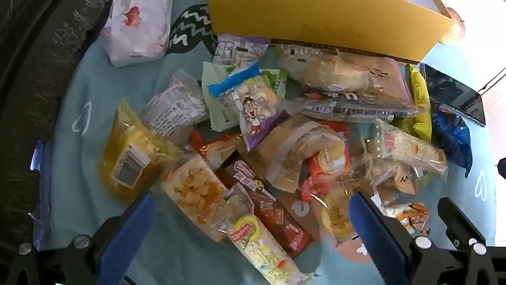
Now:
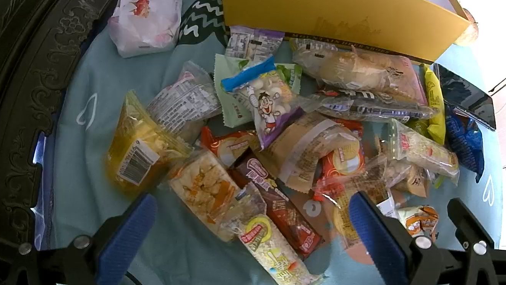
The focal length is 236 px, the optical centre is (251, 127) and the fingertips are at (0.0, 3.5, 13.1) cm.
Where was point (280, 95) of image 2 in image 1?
[265, 99]
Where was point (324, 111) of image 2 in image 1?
[308, 113]
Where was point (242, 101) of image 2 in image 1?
[228, 105]
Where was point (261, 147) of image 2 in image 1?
[248, 149]
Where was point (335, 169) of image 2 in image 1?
[321, 169]
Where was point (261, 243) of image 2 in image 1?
[250, 241]
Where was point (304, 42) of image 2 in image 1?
[288, 47]
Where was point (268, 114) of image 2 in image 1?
[253, 117]
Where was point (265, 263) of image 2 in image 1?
[255, 262]
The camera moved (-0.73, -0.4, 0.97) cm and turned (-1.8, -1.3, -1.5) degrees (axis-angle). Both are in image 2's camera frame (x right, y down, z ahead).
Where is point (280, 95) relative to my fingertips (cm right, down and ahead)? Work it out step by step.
Same point in image 1: (265, 99)
Lens distortion: small
Without the rotation = (265, 99) rotated by (1.8, 1.3, 1.5) degrees = (271, 92)
Shift in x = 271 - 280 = -9 px, too small to triangulate
Depth ≈ 21.8 cm
Right of the camera = (x - centre x) * depth / focal length = (280 - 251) * 21.8 / 236 = 2.7 cm
Down from the camera = (y - centre y) * depth / focal length = (95 - 127) * 21.8 / 236 = -3.0 cm
From the fingertips = (right, down, depth) - fingertips = (2.7, -3.0, 21.8) - (0.0, 3.5, 13.1) = (2.7, -6.5, 8.7) cm
Between the fingers? no
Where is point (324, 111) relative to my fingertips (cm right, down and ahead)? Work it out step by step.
Same point in image 1: (308, 113)
Lens distortion: small
Without the rotation = (308, 113) rotated by (1.8, 1.3, 1.5) degrees = (314, 107)
Shift in x = 314 - 324 = -10 px
Pixels from centre = 314 - 251 = 63 px
Depth = (focal length * move right - pixels from centre * move ahead) / shift = (236 * (-0.73) - 63 * 0.97) / (-10) = (-172.28 - 61.11) / (-10) = -233.39 / (-10) = 23.3 cm
Right of the camera ≈ 7.5 cm
Down from the camera ≈ -1.6 cm
From the fingertips = (right, down, depth) - fingertips = (7.5, -1.6, 23.3) - (0.0, 3.5, 13.1) = (7.5, -5.1, 10.2) cm
Between the fingers? no
